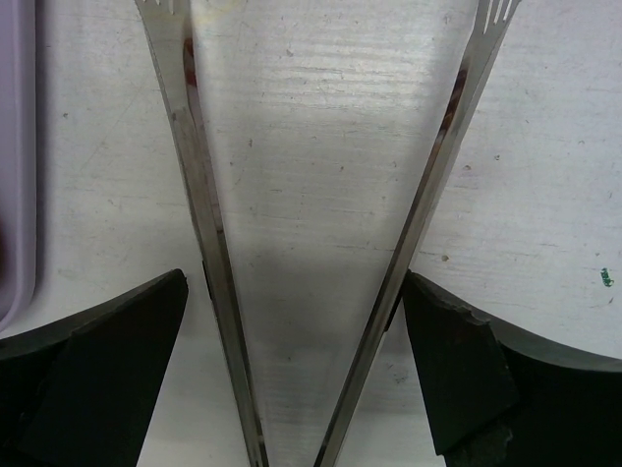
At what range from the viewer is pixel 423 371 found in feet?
0.410

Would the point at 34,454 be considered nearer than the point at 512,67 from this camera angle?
Yes

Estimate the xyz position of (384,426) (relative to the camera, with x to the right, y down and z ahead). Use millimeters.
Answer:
(33, 87, 171)

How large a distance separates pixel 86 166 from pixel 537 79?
0.167 meters

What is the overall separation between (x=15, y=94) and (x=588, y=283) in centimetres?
22.6

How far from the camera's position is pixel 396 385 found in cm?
16.5

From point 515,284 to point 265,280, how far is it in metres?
0.098

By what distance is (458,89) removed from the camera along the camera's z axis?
13.3 cm

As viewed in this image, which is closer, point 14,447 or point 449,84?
point 14,447

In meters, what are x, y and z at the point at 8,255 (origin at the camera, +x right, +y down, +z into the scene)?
(-0.126, 0.009, 0.157)

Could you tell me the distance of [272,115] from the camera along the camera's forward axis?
13.9 cm

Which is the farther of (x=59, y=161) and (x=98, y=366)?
(x=59, y=161)

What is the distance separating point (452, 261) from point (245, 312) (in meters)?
0.086

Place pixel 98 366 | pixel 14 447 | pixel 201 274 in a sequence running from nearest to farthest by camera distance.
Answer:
1. pixel 14 447
2. pixel 98 366
3. pixel 201 274

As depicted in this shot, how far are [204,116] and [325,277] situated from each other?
76mm

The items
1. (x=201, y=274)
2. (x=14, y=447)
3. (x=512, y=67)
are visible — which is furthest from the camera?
(x=201, y=274)

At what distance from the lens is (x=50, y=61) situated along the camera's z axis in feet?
0.454

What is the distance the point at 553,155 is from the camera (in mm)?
136

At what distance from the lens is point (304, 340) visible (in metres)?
0.162

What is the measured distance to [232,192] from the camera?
14.7 centimetres

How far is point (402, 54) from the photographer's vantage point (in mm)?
131

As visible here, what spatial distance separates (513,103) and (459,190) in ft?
0.112

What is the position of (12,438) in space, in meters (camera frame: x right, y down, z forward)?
(-0.051, 0.035, 0.065)
